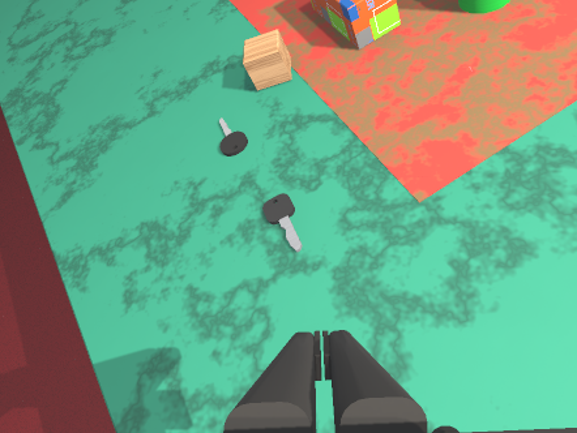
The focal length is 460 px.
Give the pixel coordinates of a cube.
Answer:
(266, 60)

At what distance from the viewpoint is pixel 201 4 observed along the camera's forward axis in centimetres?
58.5

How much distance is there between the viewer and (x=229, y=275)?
33.1 cm

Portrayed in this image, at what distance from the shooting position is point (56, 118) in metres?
0.55

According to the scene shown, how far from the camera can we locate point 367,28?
40.6cm

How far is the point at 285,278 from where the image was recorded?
0.31m

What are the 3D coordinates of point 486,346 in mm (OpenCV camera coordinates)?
(105, 69, 241)

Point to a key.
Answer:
(282, 217)

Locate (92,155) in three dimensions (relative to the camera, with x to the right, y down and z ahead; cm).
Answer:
(-19.9, -6.2, 48.1)

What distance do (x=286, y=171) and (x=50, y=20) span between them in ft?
1.94

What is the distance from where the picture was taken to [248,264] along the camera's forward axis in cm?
33.0

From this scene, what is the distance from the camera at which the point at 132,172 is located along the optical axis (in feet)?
1.44

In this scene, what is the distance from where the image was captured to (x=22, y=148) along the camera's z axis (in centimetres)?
54.1
